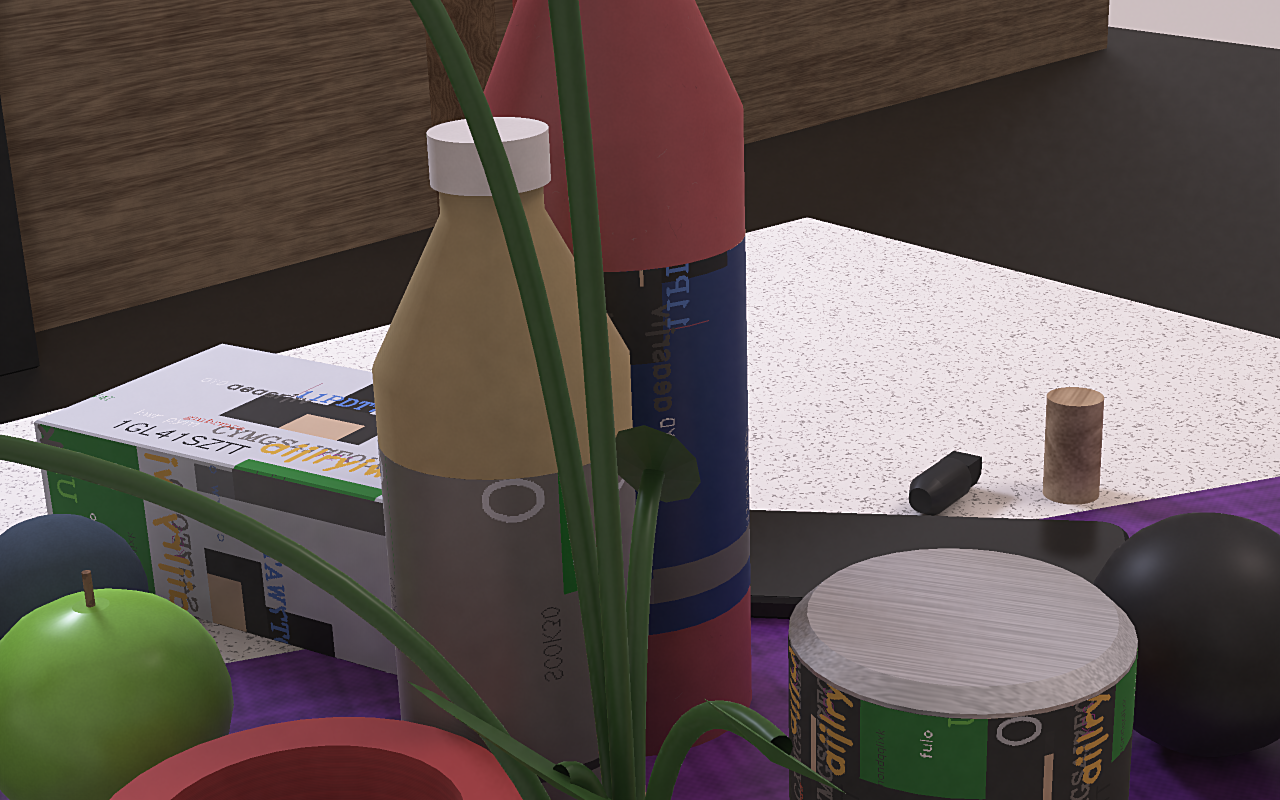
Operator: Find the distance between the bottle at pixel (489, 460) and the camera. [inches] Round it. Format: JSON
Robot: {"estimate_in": 19}
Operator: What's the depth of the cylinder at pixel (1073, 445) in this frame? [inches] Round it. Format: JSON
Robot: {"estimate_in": 29}
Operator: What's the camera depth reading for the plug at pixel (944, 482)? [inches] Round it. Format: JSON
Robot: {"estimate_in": 29}
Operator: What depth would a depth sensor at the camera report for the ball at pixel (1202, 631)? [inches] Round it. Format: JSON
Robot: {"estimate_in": 21}
